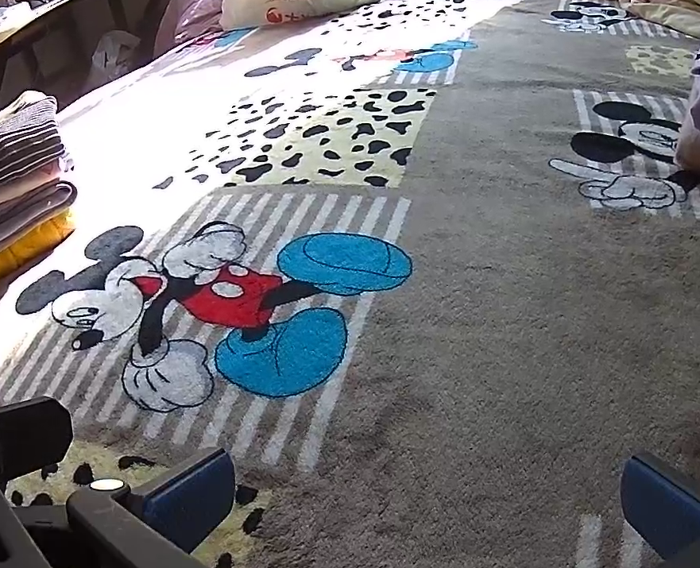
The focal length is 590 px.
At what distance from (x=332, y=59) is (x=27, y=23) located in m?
0.952

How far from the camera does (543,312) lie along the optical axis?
1.287 ft

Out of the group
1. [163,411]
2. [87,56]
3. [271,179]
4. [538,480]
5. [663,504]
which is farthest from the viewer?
[87,56]

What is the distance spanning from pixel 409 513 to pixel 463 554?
0.126ft

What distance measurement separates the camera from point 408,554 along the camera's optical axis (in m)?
0.282

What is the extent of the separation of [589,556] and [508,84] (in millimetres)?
619

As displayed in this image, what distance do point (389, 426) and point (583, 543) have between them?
133 millimetres

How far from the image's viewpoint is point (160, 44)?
1.587 metres

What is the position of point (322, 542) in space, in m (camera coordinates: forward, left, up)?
(0.296, 0.018, -0.138)

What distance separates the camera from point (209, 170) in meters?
0.666

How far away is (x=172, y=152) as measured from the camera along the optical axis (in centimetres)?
74.1

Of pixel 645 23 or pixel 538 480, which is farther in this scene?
pixel 645 23

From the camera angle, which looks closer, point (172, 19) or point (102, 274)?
point (102, 274)

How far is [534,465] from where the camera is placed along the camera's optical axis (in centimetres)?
30.5

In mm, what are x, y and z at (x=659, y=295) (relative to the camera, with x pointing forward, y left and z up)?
(382, -219, -7)

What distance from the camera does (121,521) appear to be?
7.9 centimetres

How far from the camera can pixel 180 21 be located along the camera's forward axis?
1.430m

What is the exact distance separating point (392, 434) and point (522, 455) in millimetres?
77

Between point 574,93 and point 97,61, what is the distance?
5.705 feet

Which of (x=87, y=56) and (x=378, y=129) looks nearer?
(x=378, y=129)

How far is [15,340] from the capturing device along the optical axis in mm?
485

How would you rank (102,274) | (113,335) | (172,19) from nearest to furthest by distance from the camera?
(113,335), (102,274), (172,19)

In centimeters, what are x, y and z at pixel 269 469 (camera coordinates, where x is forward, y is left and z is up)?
(33.7, 4.9, -10.9)
